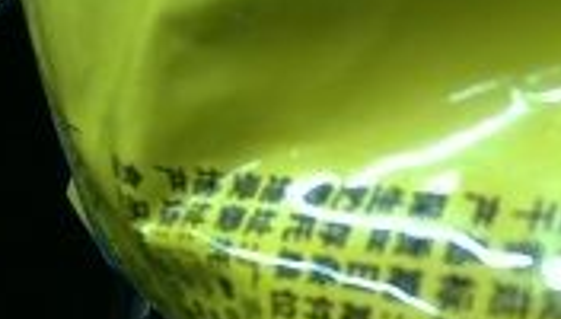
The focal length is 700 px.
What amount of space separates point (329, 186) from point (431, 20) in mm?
16

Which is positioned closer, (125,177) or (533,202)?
(533,202)

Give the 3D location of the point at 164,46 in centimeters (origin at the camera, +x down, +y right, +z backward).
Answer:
(-1.0, -1.0, -6.4)

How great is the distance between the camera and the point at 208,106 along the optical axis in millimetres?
65

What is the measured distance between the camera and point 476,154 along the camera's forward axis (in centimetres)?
5.3

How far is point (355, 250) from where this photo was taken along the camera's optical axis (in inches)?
2.20

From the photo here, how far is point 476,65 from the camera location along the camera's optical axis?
55 millimetres

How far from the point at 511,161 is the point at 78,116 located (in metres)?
0.04

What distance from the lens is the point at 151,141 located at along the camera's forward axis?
6.8 cm

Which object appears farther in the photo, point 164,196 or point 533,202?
point 164,196

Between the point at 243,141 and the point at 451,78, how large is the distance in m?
0.02

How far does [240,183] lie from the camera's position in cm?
6.6

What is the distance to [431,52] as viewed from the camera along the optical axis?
2.23 inches

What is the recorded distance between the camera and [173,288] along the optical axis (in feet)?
0.23

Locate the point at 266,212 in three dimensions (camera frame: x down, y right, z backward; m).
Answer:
(0.005, -0.001, -0.062)

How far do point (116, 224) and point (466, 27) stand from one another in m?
0.04

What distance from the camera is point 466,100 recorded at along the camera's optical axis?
5.6 centimetres

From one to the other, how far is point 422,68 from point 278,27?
12 millimetres

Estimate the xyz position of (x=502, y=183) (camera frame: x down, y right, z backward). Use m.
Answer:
(0.002, 0.017, -0.051)
